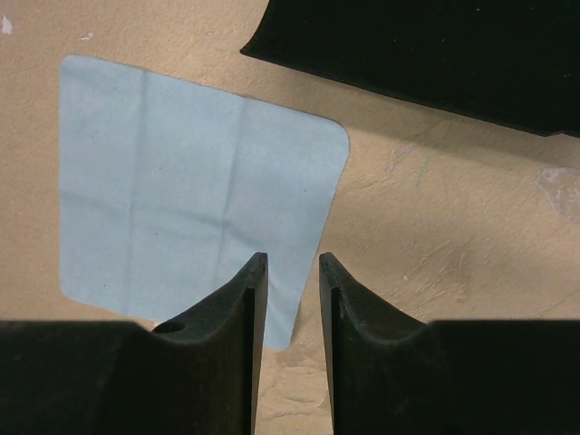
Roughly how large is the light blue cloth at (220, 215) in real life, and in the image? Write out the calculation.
Actual span: about 13.8 cm
Edge pixels: (59, 172), (318, 241)
Span in the image = sqrt((318 - 59)^2 + (241 - 172)^2) = 268 px
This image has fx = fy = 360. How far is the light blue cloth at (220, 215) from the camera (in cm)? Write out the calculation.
Distance = focal length * actual span / span in the image = 360 * 13.8 / 268 = 18.5 cm
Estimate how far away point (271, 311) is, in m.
0.200
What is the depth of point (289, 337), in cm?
20.5
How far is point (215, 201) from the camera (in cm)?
18.1
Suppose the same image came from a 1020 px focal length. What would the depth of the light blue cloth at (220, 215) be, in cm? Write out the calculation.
Distance = focal length * actual span / span in the image = 1020 * 13.8 / 268 = 52.5 cm
